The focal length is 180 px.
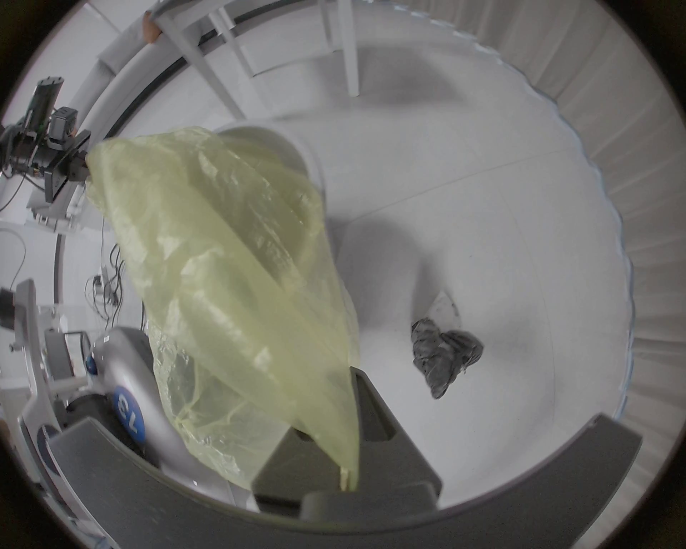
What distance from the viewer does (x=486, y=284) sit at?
333mm

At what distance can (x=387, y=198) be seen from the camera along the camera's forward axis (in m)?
0.37

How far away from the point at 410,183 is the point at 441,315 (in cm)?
28.2

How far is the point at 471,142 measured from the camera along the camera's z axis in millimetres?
357

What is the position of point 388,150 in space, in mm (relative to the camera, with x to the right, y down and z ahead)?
(108, -291, 378)

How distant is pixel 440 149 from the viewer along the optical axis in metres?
0.36

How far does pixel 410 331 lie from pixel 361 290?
12.7 cm

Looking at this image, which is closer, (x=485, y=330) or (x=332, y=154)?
(x=485, y=330)

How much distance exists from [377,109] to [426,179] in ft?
0.83

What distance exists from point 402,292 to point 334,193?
249 mm

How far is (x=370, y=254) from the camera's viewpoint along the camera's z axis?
0.36 meters

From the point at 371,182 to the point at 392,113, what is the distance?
23.9 cm

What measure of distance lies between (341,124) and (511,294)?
57.8 cm

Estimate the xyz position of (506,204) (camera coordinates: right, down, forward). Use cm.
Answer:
(39.0, -16.8, 33.6)

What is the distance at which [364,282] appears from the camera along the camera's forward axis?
362 mm

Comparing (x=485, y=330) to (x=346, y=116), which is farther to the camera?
(x=346, y=116)

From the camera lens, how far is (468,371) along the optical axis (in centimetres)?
32.4

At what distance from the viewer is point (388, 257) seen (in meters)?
0.36

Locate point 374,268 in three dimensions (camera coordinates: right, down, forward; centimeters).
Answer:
(6.2, -1.3, 36.2)

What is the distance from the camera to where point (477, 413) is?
0.31 metres
